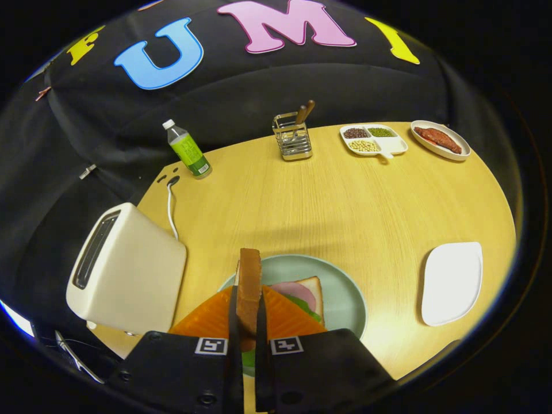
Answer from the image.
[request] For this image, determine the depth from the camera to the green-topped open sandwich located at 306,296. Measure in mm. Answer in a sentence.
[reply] In this image, the depth of the green-topped open sandwich located at 306,296 is roughly 186 millimeters.
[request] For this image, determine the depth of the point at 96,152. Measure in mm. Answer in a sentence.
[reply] In this image, the depth of the point at 96,152 is roughly 533 millimeters.
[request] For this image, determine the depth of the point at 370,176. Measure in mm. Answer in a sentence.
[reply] In this image, the depth of the point at 370,176 is roughly 340 millimeters.
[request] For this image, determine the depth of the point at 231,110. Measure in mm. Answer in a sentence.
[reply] In this image, the depth of the point at 231,110 is roughly 535 millimeters.
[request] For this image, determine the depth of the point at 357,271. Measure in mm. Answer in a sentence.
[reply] In this image, the depth of the point at 357,271 is roughly 221 millimeters.
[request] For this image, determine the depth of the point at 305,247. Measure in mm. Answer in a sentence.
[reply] In this image, the depth of the point at 305,247 is roughly 269 millimeters.
